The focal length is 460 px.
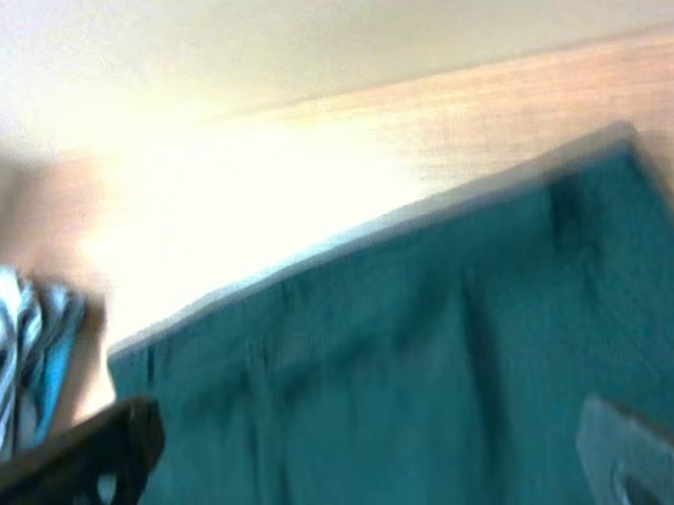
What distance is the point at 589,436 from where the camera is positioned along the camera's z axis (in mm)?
89

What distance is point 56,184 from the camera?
2.486 ft

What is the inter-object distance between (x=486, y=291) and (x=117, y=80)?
411 millimetres

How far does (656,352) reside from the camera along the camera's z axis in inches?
9.33

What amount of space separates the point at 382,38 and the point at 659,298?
0.257 m

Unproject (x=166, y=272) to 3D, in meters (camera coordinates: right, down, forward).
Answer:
(-0.186, 0.022, 0.516)

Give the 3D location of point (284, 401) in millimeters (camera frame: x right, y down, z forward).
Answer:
(-41, 120, 370)

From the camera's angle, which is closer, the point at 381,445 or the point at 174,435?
the point at 381,445

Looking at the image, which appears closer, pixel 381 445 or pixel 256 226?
pixel 381 445

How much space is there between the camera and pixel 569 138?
0.299m

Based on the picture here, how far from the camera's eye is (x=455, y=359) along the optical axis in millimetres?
299

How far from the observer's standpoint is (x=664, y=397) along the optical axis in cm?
22.9

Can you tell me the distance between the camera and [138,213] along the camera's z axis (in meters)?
0.587

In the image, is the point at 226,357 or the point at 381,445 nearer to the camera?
the point at 381,445

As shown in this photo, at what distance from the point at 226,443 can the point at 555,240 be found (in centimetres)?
30.7

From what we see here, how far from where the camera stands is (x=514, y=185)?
31.2cm

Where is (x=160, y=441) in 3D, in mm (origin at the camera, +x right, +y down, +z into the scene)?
(-38, 41, 101)

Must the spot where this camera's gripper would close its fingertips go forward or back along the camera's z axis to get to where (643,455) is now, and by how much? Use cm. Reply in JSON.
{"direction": "back", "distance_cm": 2.3}

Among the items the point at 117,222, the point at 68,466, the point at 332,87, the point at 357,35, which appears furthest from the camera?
the point at 117,222

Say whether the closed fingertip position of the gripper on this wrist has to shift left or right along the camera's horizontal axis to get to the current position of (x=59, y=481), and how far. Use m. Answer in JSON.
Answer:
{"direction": "left", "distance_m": 0.048}

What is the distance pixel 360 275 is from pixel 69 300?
38.8 centimetres

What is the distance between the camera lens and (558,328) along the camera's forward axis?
0.885 feet

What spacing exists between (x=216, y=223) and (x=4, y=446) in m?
0.332

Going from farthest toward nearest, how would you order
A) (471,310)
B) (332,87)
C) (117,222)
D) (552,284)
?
1. (117,222)
2. (332,87)
3. (471,310)
4. (552,284)

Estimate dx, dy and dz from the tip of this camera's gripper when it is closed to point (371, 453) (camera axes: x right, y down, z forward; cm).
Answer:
(1.7, 10.6, 22.1)

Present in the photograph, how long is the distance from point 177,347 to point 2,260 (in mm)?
519

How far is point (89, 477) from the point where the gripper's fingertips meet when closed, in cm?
5.1
